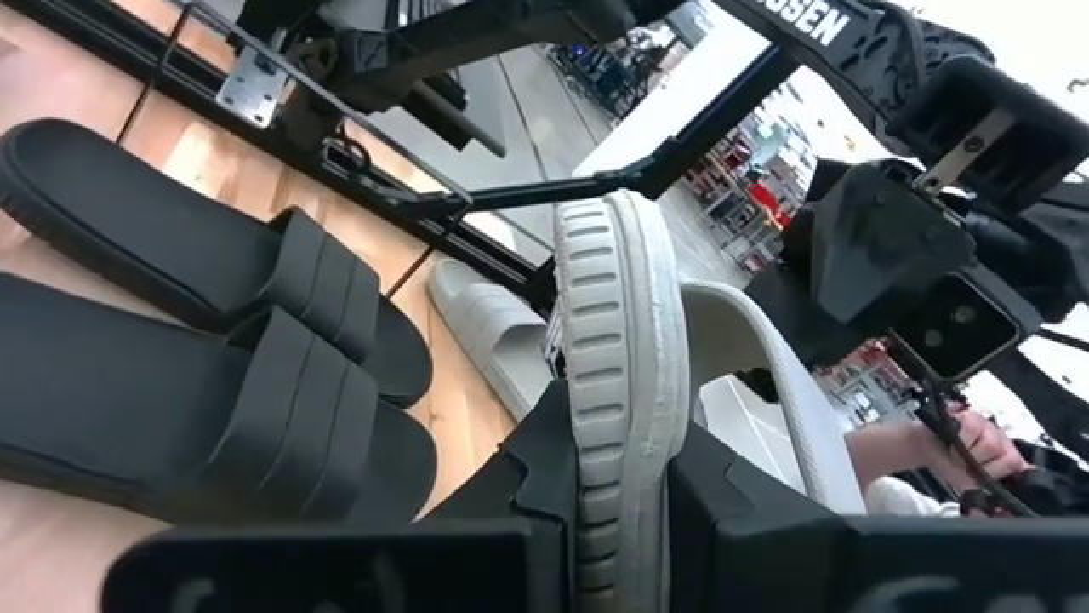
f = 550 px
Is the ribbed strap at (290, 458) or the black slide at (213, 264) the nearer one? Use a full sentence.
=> In the comparison between the ribbed strap at (290, 458) and the black slide at (213, 264), the closer to the camera is the ribbed strap.
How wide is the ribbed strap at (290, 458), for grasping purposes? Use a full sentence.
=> From the image, the width of the ribbed strap at (290, 458) is estimated at 7.2 cm.
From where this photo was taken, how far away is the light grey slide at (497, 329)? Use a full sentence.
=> The camera is separated from the light grey slide at (497, 329) by 59.5 cm.
